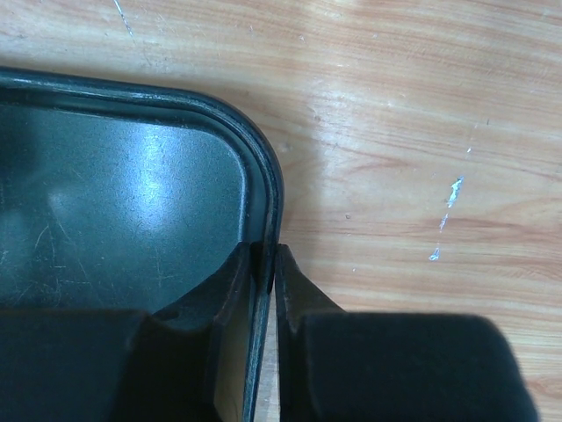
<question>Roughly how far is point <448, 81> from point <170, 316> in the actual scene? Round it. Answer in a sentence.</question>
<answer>As the crow flies, point <448, 81> to point <170, 316> is 5 inches.</answer>
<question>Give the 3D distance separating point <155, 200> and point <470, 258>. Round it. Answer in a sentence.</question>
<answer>The distance separating point <155, 200> and point <470, 258> is roughly 6 inches.</answer>
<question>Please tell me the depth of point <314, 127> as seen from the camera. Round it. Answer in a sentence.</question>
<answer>The z-distance from the camera to point <314, 127> is 5 inches.</answer>
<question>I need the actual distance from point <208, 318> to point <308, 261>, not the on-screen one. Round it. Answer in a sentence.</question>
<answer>A straight line from point <208, 318> to point <308, 261> would be 4 inches long.</answer>
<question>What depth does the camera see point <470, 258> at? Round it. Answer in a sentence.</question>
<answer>In camera coordinates, point <470, 258> has a depth of 6 inches.</answer>
